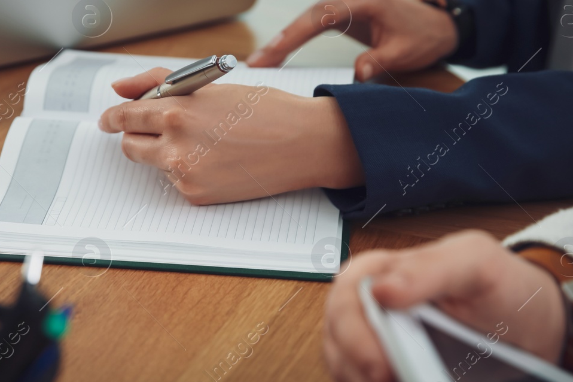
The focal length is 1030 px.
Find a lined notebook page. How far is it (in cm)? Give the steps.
Location: (138, 196)
Opposite edges: (9, 172), (331, 233)
Span in pixels = √((331 − 9)² + (233 − 172)²) = 328 px
Real span ≈ 19.6 cm
Depth = focal length × real span ÷ span in pixels = 1030 × 19.6 ÷ 328 = 61.5 cm
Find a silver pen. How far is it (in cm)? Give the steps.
Location: (192, 76)
Opposite edges: (139, 99), (235, 58)
Span in pixels = √((235 − 139)² + (99 − 58)²) = 104 px
Real span ≈ 6.2 cm
Depth = focal length × real span ÷ span in pixels = 1030 × 6.2 ÷ 104 = 61.4 cm
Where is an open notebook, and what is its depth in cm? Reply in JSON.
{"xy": [131, 197], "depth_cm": 62.2}
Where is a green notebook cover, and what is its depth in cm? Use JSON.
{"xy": [177, 267], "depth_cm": 57.4}
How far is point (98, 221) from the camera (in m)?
0.598
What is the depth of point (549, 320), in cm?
48.7
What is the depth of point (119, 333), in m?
0.535
